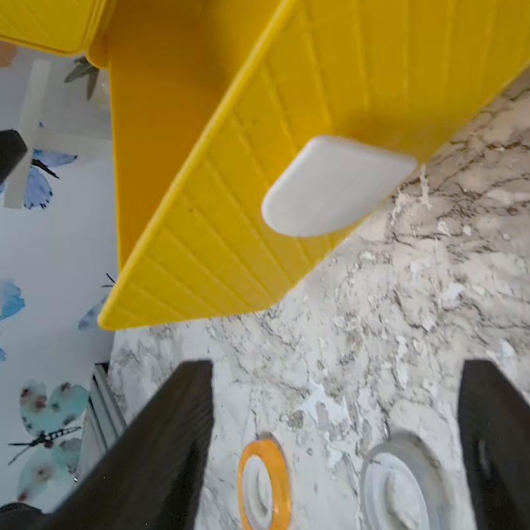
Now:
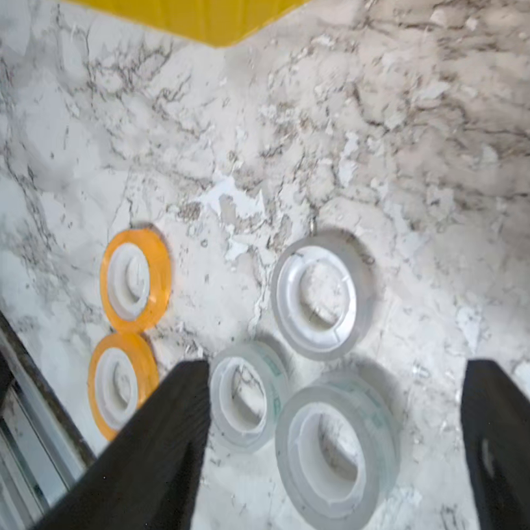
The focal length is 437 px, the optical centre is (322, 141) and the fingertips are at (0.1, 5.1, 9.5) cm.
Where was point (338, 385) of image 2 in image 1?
out of view
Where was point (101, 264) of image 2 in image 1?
[238, 477]
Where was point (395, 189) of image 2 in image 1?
[442, 389]
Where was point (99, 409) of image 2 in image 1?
out of view
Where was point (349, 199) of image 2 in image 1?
[409, 400]
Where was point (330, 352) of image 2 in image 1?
out of view
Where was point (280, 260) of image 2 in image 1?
[365, 468]
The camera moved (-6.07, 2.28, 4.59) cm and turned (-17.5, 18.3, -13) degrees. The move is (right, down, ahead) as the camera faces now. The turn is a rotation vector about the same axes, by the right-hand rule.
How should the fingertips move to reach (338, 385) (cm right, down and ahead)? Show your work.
Match in image 1: out of view, so can't triangulate
Depth ≈ 16.9 cm
Right of the camera ≈ 0.6 cm
Down from the camera ≈ 8.8 cm
Offset = (right, down, depth) - fingertips = (0.6, 8.8, 16.9) - (0.1, 5.1, 9.5) = (0.5, 3.7, 7.4) cm
Between the fingers? no
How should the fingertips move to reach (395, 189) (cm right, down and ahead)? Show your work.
Match in image 1: (442, 389)
Lens distortion: small
With the camera's turn undone = (442, 389) rotated by (17.5, -18.3, 13) degrees = (257, 235)
Parallax in x = 257 - 395 = -138 px
Pixels from centre = 257 - 322 = -65 px
Depth = (focal length · move right - pixels from centre · move ahead) / parallax = (437 · (-6.07) - (-65) · 4.59) / (-138) = (-2652.59 - (-298.35)) / (-138) = -2354.24 / (-138) = 17.1 cm
Right of the camera ≈ 2.9 cm
Down from the camera ≈ 1.7 cm
Offset = (right, down, depth) - fingertips = (2.9, 1.7, 17.1) - (0.1, 5.1, 9.5) = (2.8, -3.4, 7.6) cm
Between the fingers? no
